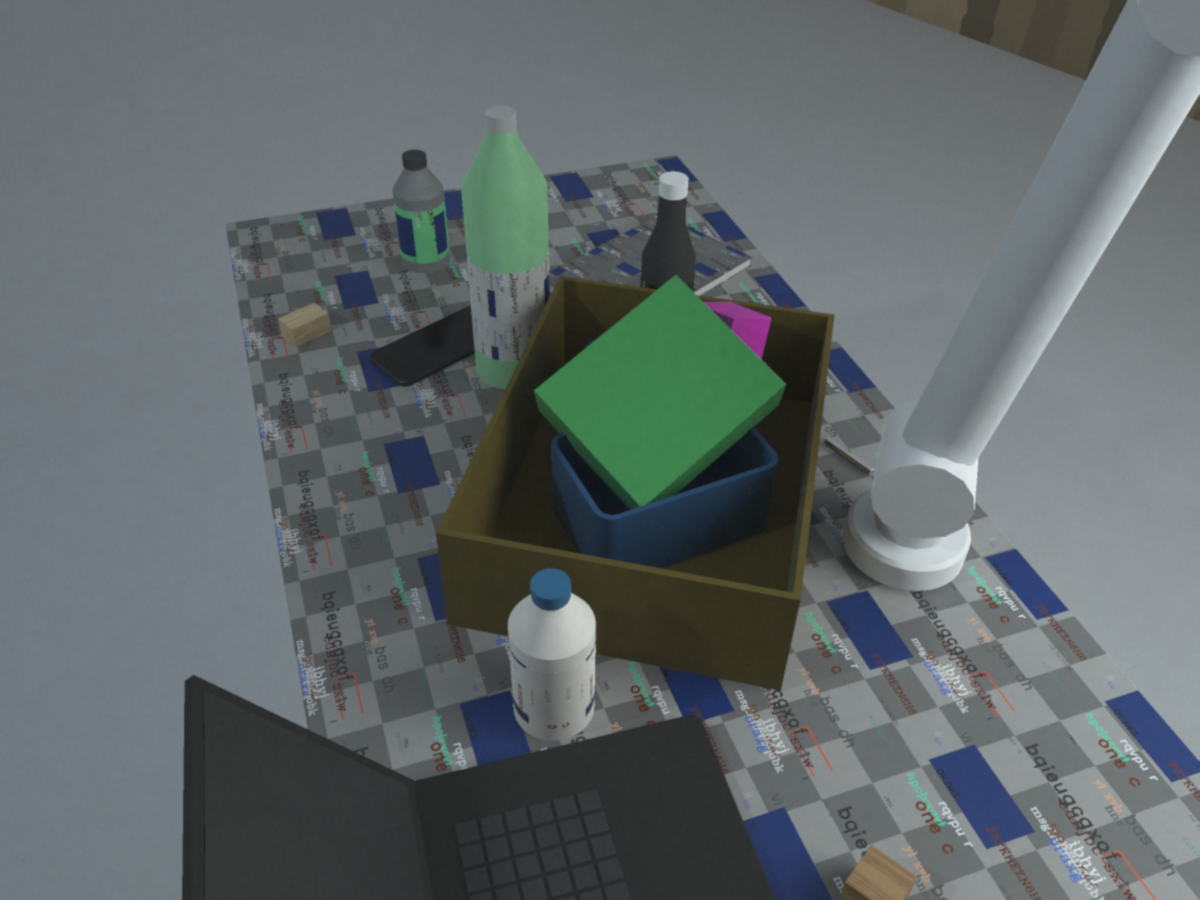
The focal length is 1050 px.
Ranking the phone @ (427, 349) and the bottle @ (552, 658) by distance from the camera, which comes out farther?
phone
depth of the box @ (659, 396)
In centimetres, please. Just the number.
97.2
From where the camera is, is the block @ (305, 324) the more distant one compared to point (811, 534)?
Yep.
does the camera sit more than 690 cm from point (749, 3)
Nope.
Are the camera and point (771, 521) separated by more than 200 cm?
Nope.
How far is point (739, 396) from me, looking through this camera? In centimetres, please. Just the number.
96.9
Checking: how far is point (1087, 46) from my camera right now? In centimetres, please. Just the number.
369.7
